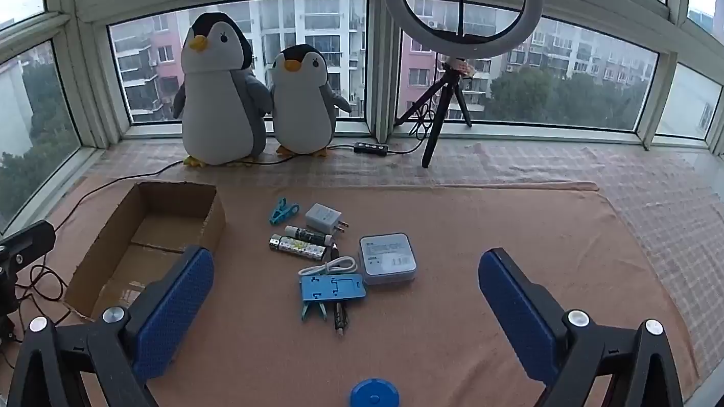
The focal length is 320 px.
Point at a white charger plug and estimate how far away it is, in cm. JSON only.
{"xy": [324, 218], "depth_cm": 46.0}
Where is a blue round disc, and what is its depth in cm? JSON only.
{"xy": [374, 399], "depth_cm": 24.6}
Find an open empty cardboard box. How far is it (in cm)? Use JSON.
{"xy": [103, 253], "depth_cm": 35.0}
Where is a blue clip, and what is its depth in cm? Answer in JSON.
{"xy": [283, 210], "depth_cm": 49.2}
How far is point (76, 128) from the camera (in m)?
0.603
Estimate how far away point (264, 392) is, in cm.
25.8
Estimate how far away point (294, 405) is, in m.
0.249
